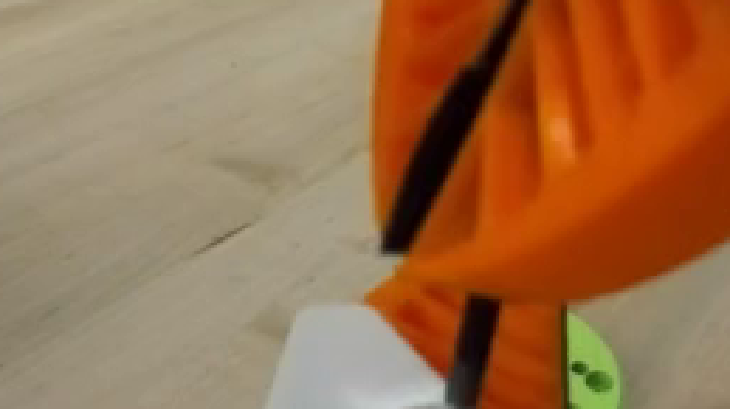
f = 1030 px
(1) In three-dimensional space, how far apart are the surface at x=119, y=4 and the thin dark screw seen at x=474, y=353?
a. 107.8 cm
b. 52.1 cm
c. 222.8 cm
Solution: b
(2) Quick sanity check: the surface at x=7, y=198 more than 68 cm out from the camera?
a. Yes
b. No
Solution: b
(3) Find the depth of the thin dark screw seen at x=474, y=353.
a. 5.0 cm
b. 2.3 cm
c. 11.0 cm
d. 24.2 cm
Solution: c
